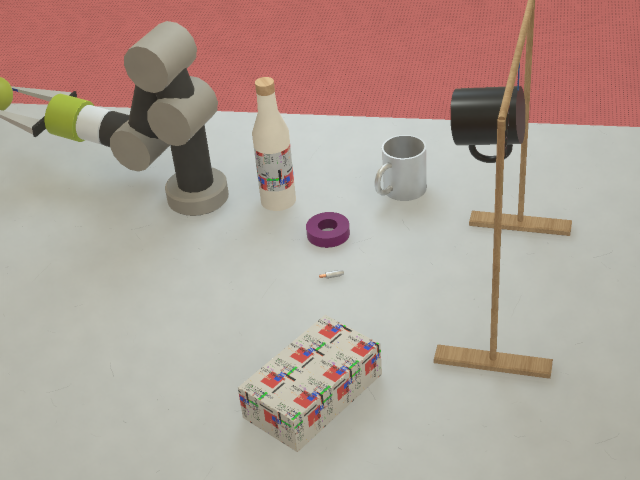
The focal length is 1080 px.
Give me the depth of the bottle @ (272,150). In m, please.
1.74
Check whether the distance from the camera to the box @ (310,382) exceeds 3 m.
no
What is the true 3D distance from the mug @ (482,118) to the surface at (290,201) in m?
0.48
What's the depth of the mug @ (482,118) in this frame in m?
1.43
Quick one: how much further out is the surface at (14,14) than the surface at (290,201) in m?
2.33
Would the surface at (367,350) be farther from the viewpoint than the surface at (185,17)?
no
